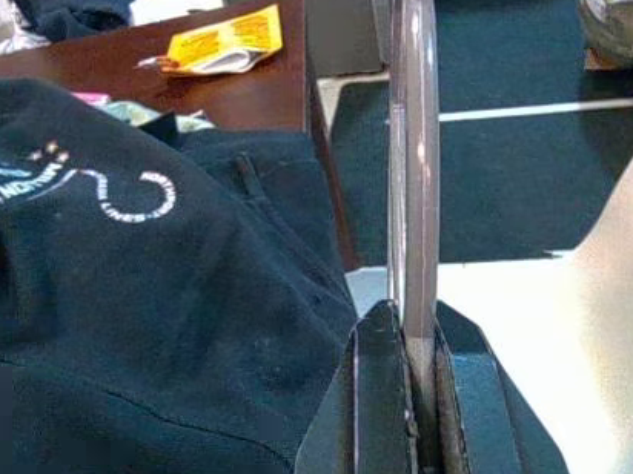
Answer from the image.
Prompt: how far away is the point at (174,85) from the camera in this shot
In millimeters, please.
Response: 587

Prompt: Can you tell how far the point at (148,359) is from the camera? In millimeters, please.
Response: 249

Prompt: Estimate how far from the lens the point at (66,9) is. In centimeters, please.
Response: 103.3

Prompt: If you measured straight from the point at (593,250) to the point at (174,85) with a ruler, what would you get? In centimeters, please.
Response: 42.6

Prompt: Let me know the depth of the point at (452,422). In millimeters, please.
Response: 74

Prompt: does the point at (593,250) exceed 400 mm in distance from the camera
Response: Yes

